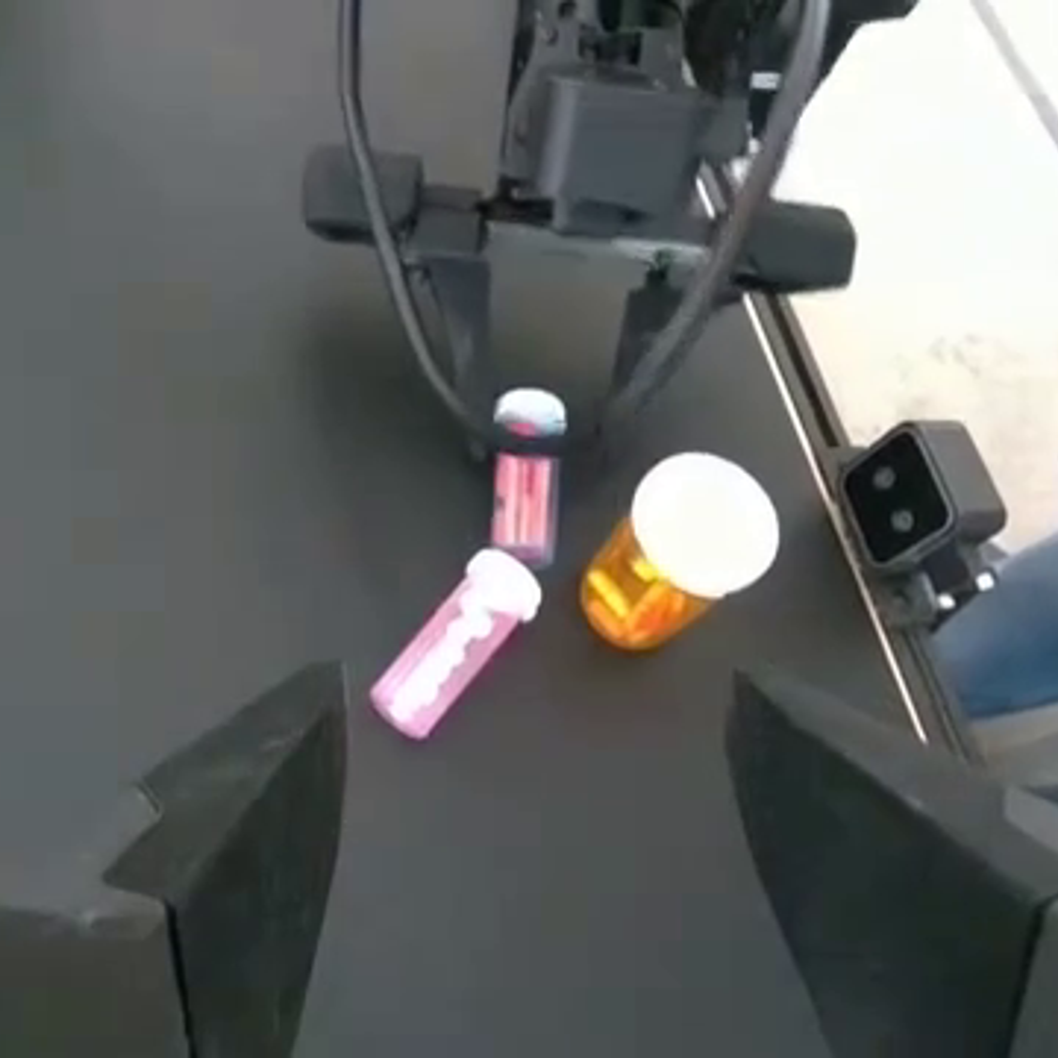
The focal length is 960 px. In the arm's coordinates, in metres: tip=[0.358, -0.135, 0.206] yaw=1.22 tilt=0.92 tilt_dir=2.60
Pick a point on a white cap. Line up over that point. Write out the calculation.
White cap: pixel (703, 518)
Spot straight below the gripper: (330, 954)
Offset right in the image: about 0.096 m
Offset up in the image: about 0.114 m
Image right, in the arm's axes = (cos(yaw), sin(yaw)) = (cos(1.22), sin(1.22)) = (0.344, 0.939)
Image up, in the arm's axes = (-sin(yaw), cos(yaw)) = (-0.939, 0.344)
Move = offset right * image right + offset up * image up = 0.096 * (0.344, 0.939) + 0.114 * (-0.939, 0.344) = (-0.074, 0.129) m
Target = tip + move = (0.358, -0.135) + (-0.074, 0.129) = (0.284, -0.006) m
Length of the move = sqrt((-0.074)^2 + 0.129^2) = 0.149 m
Already lined up (within 0.02 m)? 0.149 >= 0.02, so no
